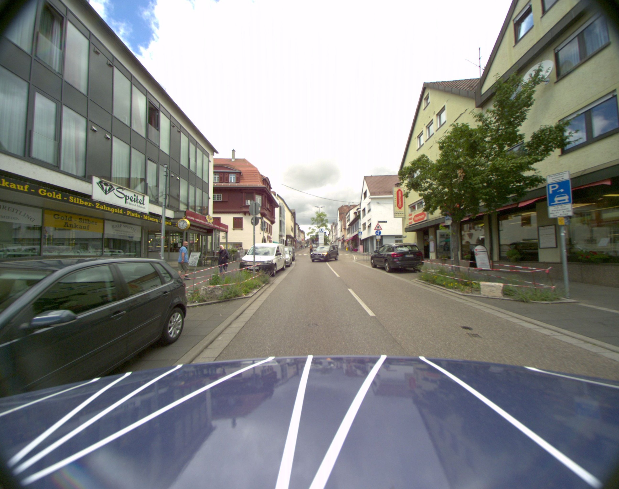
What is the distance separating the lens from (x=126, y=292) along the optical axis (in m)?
3.11

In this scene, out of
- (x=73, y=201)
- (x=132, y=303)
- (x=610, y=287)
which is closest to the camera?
(x=132, y=303)

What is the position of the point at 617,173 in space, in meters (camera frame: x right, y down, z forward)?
(8.00, -1.91, 5.66)

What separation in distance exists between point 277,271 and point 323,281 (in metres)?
2.92

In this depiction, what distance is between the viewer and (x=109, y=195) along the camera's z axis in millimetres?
9366

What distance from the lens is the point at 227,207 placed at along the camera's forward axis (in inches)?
1145

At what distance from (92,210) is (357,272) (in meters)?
13.3

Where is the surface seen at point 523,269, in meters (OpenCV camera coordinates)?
(9.14, 0.97, 9.35)

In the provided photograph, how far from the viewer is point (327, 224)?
34.9m

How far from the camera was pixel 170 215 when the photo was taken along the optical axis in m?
14.6

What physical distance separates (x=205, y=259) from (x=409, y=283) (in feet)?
54.8

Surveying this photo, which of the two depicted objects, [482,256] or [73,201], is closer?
[73,201]

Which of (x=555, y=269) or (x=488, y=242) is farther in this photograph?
(x=488, y=242)

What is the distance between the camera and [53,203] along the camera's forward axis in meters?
7.14

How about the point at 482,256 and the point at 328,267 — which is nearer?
the point at 482,256

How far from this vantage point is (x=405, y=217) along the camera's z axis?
21205mm

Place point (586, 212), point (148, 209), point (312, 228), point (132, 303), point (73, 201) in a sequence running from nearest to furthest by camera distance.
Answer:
point (132, 303) → point (73, 201) → point (586, 212) → point (148, 209) → point (312, 228)

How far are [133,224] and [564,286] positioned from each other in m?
19.3

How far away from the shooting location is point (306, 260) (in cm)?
2372

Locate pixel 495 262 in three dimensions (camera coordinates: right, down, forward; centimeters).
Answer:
(920, 77, 1083)

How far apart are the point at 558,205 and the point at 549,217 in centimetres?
47

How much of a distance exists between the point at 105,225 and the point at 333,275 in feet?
38.7

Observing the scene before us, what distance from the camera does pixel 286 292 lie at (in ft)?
26.3
